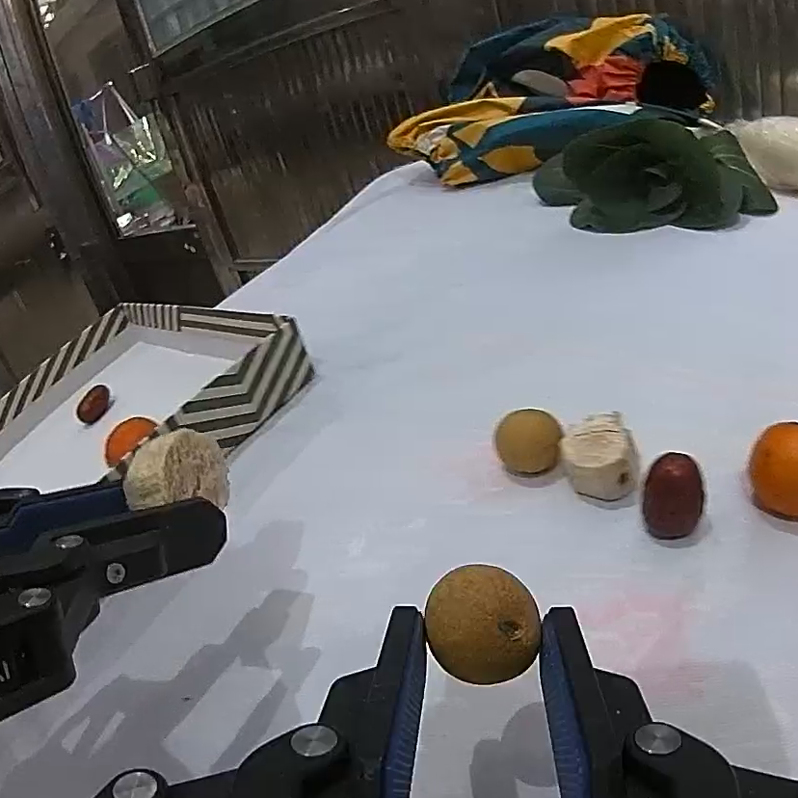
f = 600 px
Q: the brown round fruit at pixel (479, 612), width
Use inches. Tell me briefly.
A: About 0.9 inches.
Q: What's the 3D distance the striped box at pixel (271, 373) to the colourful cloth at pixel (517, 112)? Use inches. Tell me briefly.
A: Close to 14.7 inches.
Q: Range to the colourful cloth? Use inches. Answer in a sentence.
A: I'd say 18.7 inches.
